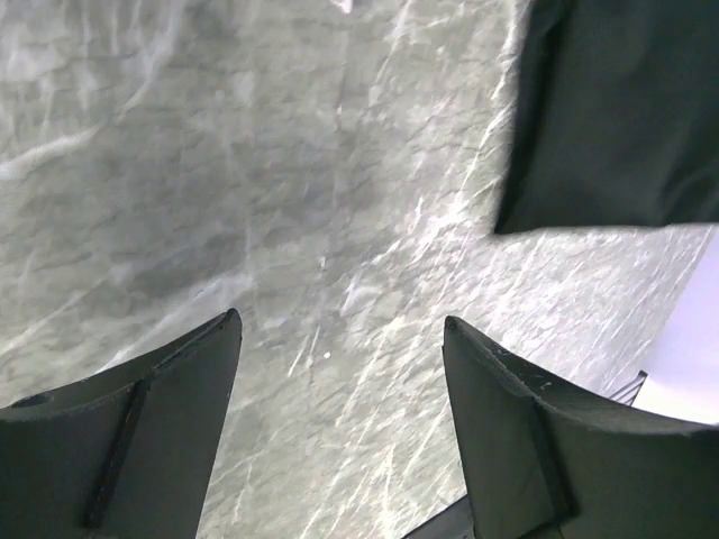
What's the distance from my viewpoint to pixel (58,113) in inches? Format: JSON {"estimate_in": 4.7}
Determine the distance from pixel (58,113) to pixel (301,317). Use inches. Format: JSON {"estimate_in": 4.8}
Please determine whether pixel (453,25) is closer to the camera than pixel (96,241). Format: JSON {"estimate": false}
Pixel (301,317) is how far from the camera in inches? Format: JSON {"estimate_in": 8.1}
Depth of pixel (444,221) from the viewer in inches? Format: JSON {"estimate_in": 9.3}
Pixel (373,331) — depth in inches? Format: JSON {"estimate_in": 9.6}
